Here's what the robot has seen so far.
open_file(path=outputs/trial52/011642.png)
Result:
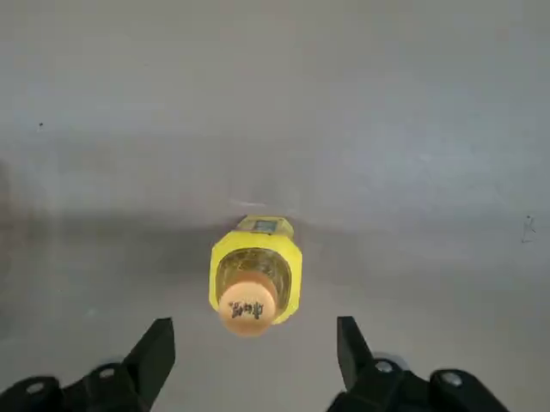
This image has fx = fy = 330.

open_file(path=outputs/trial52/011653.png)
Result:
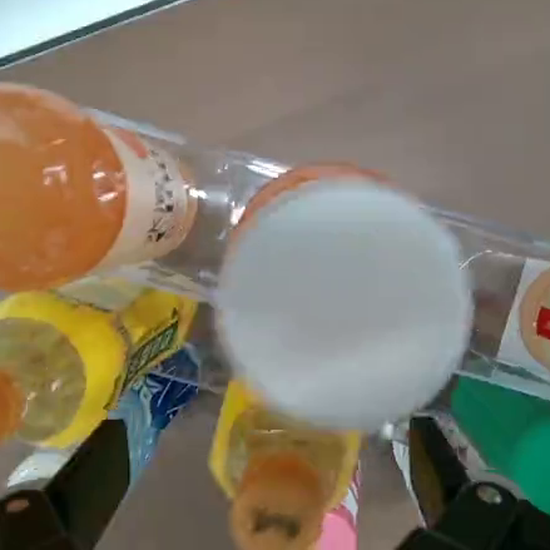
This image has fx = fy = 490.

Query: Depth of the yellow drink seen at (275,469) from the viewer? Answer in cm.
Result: around 16.8 cm
